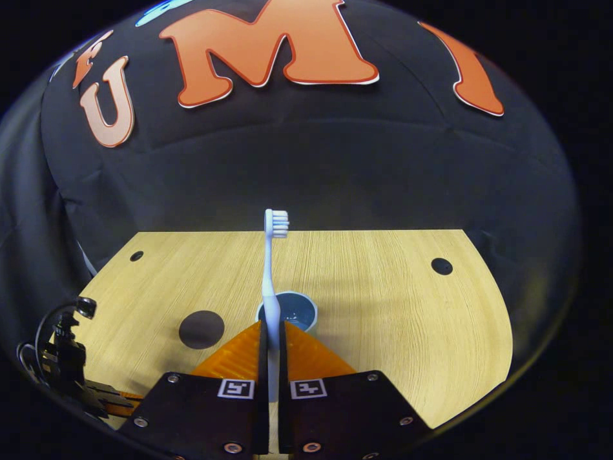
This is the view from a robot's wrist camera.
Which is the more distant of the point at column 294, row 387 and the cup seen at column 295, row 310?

The cup seen at column 295, row 310

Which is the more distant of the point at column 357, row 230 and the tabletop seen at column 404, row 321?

The point at column 357, row 230

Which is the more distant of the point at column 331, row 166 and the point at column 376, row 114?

The point at column 331, row 166

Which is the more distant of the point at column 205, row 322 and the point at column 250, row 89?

The point at column 205, row 322

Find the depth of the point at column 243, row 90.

About 278 millimeters

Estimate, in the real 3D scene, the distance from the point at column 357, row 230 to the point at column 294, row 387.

About 460 millimeters

